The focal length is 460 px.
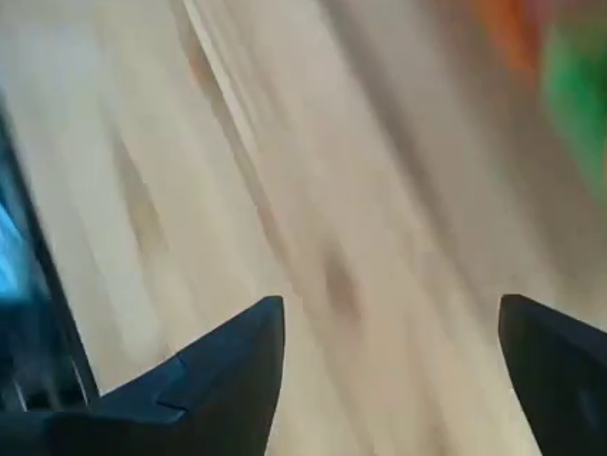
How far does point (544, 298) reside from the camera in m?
0.219

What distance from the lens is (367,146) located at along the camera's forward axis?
274 millimetres

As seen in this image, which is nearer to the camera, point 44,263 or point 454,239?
point 454,239

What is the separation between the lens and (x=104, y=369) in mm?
407

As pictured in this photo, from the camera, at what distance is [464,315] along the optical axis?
24.1 cm

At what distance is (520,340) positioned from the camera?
9.0 cm

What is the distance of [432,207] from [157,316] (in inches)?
9.13

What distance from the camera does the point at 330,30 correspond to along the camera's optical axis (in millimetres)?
289

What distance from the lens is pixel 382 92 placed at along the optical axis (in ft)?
0.885

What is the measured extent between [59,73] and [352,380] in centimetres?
37.7

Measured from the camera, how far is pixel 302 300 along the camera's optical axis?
29.9 cm

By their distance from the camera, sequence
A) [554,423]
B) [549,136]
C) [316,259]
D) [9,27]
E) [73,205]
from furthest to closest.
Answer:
[9,27]
[73,205]
[316,259]
[549,136]
[554,423]

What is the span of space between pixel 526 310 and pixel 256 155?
252mm

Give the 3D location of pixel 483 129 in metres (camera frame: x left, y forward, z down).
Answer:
(-0.095, 0.237, -0.052)

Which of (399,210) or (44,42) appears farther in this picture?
(44,42)

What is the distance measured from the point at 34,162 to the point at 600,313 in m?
0.481

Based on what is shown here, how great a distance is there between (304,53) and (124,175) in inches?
7.29

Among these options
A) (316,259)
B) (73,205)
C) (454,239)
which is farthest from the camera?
(73,205)

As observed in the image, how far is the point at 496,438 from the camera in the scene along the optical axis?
231 millimetres

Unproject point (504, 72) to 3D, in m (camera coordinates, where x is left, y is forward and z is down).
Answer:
(-0.104, 0.231, -0.081)

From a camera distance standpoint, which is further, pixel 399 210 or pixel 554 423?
pixel 399 210

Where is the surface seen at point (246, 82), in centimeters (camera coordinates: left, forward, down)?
(3.8, 32.6, -9.9)

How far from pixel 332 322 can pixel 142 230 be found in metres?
0.181
